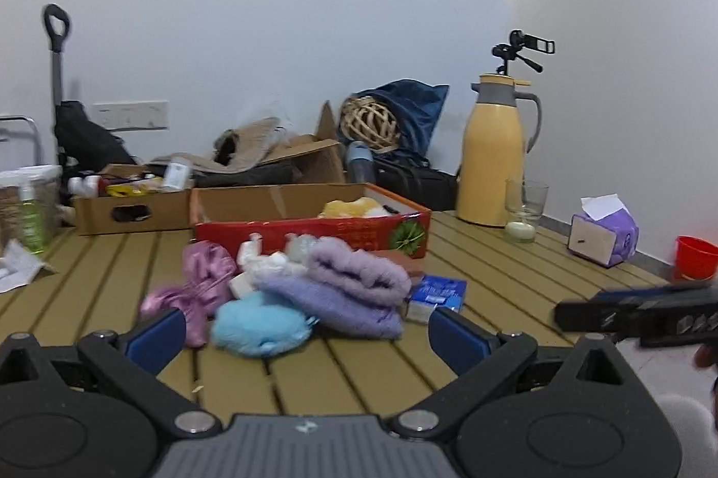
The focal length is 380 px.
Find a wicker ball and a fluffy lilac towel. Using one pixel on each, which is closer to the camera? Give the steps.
Wicker ball: pixel (365, 120), depth: about 117.8 cm
Fluffy lilac towel: pixel (374, 280), depth: about 34.7 cm
Compare the depths: 34.7 < 117.8
Answer: fluffy lilac towel
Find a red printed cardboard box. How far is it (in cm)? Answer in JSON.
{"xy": [248, 206], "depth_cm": 67.9}
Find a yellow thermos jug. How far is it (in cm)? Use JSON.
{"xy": [494, 152], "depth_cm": 67.7}
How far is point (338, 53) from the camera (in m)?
1.247
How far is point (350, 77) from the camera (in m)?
1.279
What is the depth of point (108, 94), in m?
1.070
